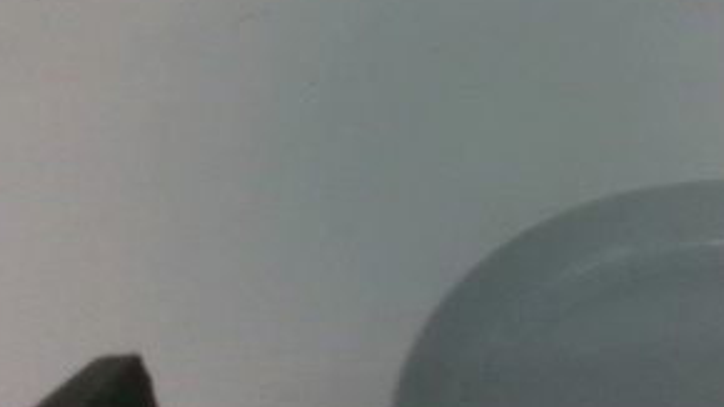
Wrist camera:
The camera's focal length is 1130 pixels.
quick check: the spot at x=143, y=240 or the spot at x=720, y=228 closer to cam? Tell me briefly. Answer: The spot at x=720, y=228 is closer.
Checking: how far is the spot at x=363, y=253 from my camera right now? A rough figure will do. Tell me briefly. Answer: Approximately 0.36 meters.
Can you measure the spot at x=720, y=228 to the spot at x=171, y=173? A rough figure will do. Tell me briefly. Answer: About 0.19 meters apart.
